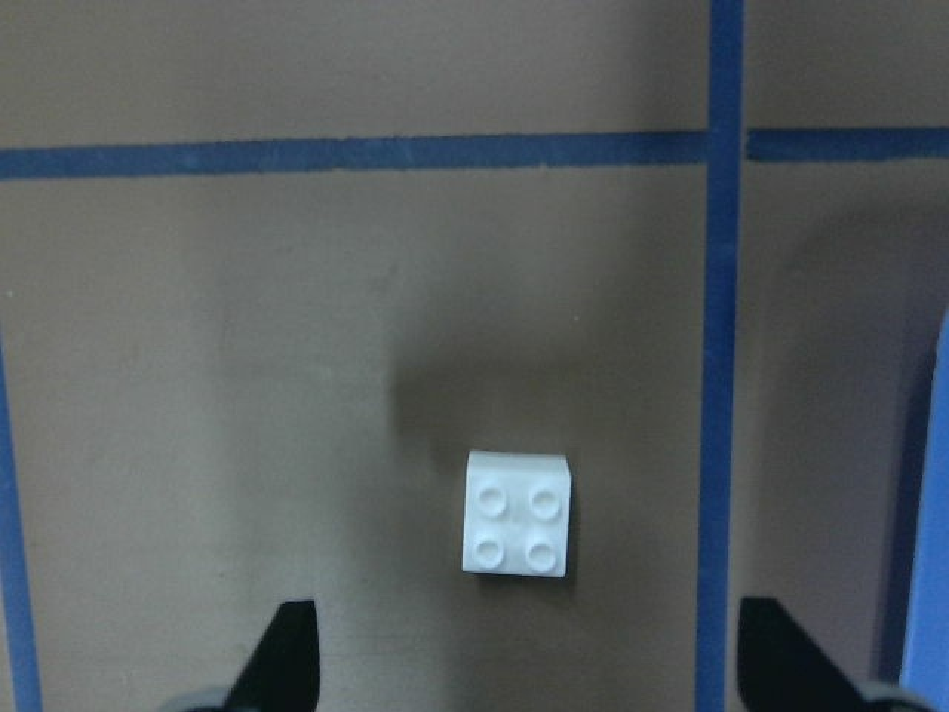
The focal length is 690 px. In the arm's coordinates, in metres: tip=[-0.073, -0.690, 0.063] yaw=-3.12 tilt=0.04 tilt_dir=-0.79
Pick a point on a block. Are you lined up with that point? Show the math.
Block: at (515, 493)
Where the gripper would land: (524, 531)
Offset right in the picture: about -0.003 m
Offset up in the picture: about 0.011 m
Picture right, in the arm's axes = (cos(yaw), sin(yaw)) = (cos(-3.12), sin(-3.12)) = (-1.000, -0.022)
Picture up, in the arm's axes = (-sin(yaw), cos(yaw)) = (0.022, -1.000)
Move = offset right * picture right + offset up * picture up = -0.003 * (-1.000, -0.022) + 0.011 * (0.022, -1.000) = (0.003, -0.011) m
New position = tip + move = (-0.073, -0.690) + (0.003, -0.011) = (-0.070, -0.701) m
Length of the move = sqrt(0.003^2 + (-0.011)^2) = 0.011 m
Lined up (within 0.02 m)? 0.011 < 0.02, so yes
